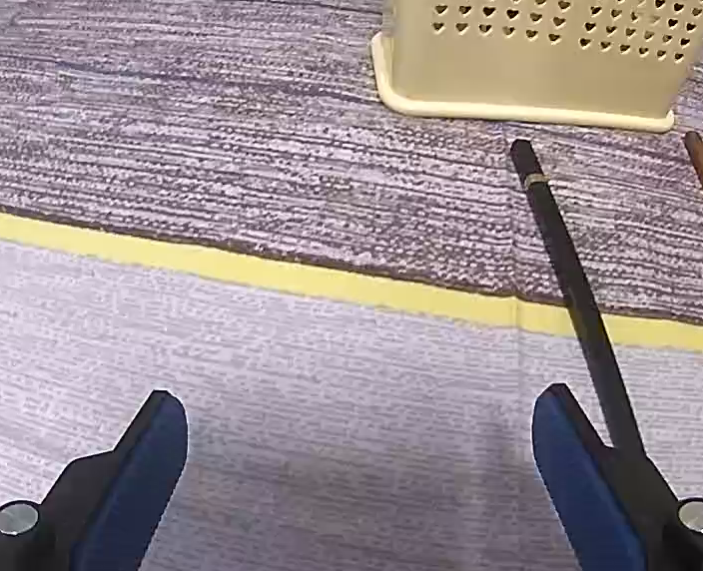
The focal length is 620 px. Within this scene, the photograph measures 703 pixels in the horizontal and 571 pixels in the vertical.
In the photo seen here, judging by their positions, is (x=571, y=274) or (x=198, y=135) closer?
(x=571, y=274)

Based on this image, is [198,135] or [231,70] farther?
[231,70]

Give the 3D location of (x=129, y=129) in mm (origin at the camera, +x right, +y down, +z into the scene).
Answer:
(-82, -56, 210)

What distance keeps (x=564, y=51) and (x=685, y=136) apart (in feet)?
0.242

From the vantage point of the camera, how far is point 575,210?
200 millimetres

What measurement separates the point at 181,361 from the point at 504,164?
13.0 centimetres

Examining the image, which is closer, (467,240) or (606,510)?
(606,510)

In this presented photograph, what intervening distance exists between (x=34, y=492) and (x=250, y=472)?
0.176 ft

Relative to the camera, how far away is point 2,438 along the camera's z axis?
13.4 cm

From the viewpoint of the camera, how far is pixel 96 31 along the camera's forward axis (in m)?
0.254

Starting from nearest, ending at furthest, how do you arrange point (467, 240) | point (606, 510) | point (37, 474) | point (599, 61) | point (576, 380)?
point (606, 510) → point (37, 474) → point (576, 380) → point (467, 240) → point (599, 61)

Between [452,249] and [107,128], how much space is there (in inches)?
5.24

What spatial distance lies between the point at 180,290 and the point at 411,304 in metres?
0.065

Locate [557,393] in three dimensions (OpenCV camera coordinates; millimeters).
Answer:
(38, 20, 108)

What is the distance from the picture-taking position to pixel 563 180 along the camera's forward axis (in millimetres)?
209

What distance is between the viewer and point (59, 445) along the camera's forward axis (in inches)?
5.34

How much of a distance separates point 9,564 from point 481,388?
0.395ft

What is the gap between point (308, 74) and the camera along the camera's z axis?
0.779 ft

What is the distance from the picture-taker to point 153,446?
9.8 cm

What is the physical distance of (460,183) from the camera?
0.669 ft

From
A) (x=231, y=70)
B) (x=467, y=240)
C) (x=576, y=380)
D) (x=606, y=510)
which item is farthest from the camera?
(x=231, y=70)

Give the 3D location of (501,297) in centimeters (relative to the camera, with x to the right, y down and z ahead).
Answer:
(4.4, 0.4, 17.4)

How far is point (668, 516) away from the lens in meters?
0.075
